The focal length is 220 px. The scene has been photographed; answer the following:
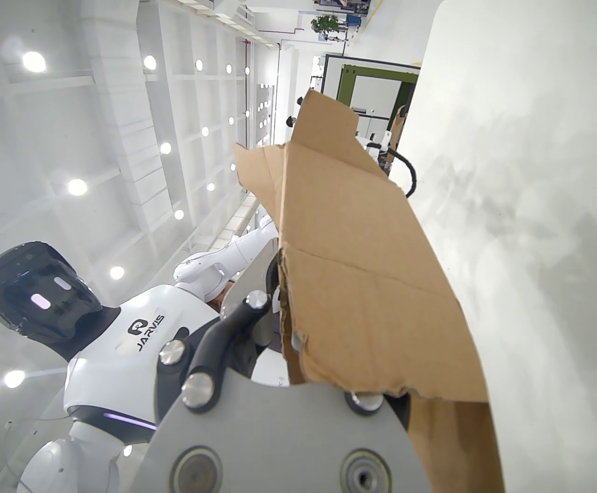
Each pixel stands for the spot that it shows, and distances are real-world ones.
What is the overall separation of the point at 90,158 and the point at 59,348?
458.0 centimetres

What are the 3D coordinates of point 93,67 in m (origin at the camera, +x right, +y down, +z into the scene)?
(-3.141, -2.668, 3.253)

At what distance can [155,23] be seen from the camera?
3850mm

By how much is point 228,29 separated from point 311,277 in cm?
825.2

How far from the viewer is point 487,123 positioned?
0.28 m

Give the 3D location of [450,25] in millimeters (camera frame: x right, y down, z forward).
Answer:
(309, -401, 381)

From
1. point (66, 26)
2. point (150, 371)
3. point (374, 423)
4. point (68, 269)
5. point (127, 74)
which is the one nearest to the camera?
point (374, 423)

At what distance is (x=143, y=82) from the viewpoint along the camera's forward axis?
4045 millimetres

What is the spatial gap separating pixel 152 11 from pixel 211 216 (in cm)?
454.9

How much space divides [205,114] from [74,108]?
3098 millimetres

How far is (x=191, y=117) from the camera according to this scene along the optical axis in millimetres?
5399

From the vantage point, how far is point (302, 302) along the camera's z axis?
74 millimetres

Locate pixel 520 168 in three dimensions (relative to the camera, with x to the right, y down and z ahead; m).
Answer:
(0.255, -0.073, 0.222)

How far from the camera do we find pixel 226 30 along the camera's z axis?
576.9 cm

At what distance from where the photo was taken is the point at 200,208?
629.8cm

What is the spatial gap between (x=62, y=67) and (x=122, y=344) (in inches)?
184.04

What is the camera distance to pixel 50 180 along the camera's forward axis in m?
3.13

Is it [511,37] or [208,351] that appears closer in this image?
[208,351]

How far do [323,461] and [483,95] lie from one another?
438 millimetres

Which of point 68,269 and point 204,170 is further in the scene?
point 204,170

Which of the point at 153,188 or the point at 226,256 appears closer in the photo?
the point at 226,256

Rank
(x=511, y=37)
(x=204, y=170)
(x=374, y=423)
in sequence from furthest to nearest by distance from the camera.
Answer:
(x=204, y=170) → (x=511, y=37) → (x=374, y=423)

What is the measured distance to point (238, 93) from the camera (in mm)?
6893
